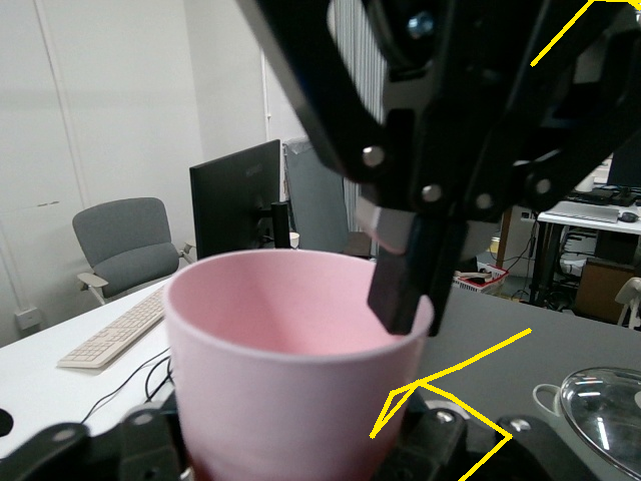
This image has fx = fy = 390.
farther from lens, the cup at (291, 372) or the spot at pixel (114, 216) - the spot at pixel (114, 216)
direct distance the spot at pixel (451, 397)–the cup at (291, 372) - 0.79 meters
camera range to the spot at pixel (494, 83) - 0.10 meters
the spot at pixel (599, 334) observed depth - 0.97 meters
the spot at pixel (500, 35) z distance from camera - 0.10 meters
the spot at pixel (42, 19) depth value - 1.80 meters
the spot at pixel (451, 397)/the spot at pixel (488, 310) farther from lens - the spot at pixel (488, 310)
